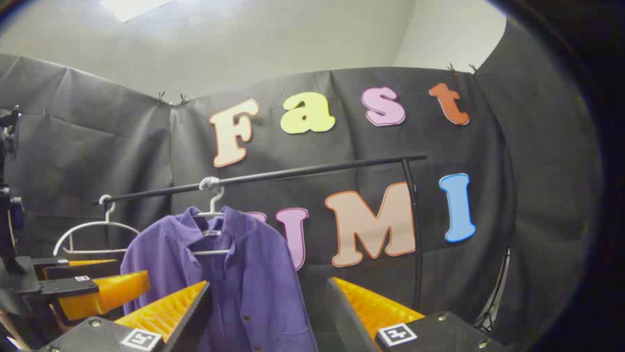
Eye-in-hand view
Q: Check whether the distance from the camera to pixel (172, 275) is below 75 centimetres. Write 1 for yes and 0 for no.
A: 1
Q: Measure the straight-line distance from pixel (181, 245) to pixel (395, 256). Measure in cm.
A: 70.0 centimetres
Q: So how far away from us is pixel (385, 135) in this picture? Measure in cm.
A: 87.4 centimetres
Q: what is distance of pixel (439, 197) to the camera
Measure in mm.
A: 757 millimetres
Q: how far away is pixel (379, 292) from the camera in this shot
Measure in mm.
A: 678 millimetres
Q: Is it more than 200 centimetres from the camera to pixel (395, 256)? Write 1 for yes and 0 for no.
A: 0
